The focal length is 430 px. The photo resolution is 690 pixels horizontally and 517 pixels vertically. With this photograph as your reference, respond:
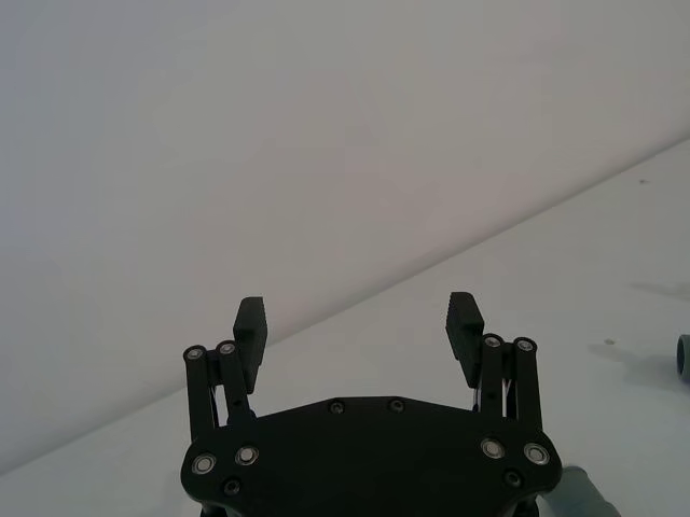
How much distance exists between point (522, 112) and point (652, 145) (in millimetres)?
240

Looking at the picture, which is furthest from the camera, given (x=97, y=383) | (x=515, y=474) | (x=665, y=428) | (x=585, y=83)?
(x=585, y=83)

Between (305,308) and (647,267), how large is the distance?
0.287m

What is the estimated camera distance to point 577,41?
401mm

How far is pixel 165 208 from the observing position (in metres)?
0.288

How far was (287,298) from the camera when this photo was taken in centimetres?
36.5

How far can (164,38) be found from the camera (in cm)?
24.9

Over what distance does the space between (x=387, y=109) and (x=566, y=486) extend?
278 millimetres

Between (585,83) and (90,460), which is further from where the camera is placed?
(585,83)

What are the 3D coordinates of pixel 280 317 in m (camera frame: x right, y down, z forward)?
(-0.055, 0.049, 0.369)

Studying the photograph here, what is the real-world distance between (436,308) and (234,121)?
202 millimetres

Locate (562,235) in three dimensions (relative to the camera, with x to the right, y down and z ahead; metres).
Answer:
(0.206, -0.024, 0.399)

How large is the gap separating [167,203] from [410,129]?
20.3 cm

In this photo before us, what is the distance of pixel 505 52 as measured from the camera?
14.82 inches

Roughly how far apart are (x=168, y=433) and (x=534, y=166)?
42.2 centimetres

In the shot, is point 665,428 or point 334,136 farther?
point 334,136

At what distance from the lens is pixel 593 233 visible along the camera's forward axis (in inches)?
15.52

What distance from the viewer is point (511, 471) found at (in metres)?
0.089

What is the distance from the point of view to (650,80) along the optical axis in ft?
1.540

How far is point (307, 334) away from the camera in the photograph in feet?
1.117

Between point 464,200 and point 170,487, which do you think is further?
point 464,200

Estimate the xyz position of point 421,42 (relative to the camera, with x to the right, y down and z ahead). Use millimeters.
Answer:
(61, -172, 333)

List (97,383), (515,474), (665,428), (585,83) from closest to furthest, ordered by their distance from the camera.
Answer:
(515,474), (665,428), (97,383), (585,83)
